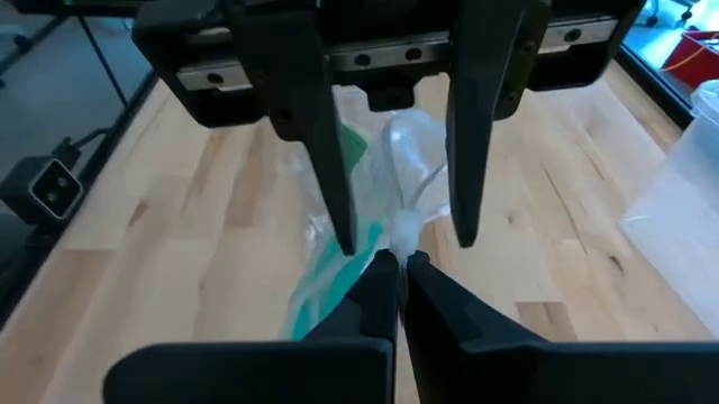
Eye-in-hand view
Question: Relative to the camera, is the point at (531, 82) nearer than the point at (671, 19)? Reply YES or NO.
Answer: YES.

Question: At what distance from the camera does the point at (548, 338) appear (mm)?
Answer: 292mm.

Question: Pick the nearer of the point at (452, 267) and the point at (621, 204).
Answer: The point at (452, 267).

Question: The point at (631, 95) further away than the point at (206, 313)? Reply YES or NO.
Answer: YES.

